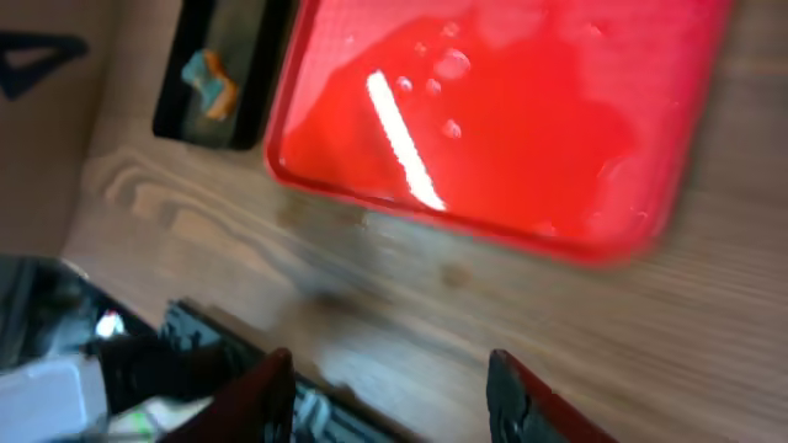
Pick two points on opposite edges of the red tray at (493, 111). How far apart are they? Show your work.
Real span ≈ 41.8 cm
Edges: (266, 131), (693, 131)
Apparent span = 693 - 266 = 427 px
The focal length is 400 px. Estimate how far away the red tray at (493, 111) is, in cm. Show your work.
Depth = focal length * real span / apparent span = 400 * 41.8 / 427 = 39.2 cm
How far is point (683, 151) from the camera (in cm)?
28.4
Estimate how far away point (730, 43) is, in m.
0.278
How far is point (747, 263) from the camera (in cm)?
26.0
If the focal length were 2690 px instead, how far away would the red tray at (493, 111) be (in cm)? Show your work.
Depth = focal length * real span / apparent span = 2690 * 41.8 / 427 = 263.3 cm
